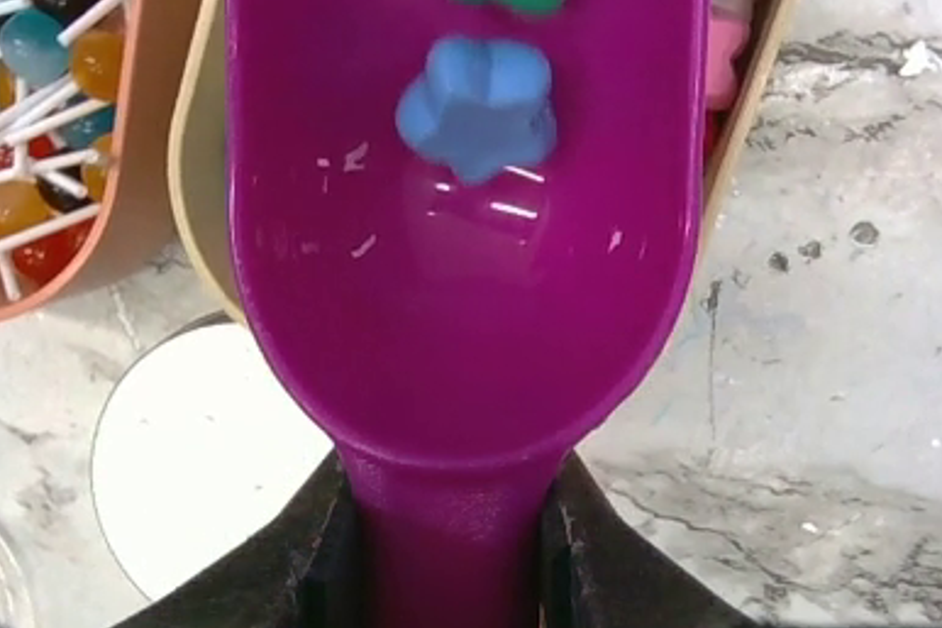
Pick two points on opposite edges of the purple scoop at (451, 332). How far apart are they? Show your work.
Physical size ~ 5.1 cm
Endpoints: (257, 332), (667, 332)
Size in the image = 667 - 257 = 410 px
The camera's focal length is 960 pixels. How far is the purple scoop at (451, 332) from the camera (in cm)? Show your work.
Depth = focal length * physical size / size in the image = 960 * 5.1 / 410 = 11.9 cm
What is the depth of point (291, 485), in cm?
22.8
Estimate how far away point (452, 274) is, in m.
0.132
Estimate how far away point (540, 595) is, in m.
0.118
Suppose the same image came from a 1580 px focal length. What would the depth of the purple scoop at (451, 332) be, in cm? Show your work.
Depth = focal length * physical size / size in the image = 1580 * 5.1 / 410 = 19.7 cm
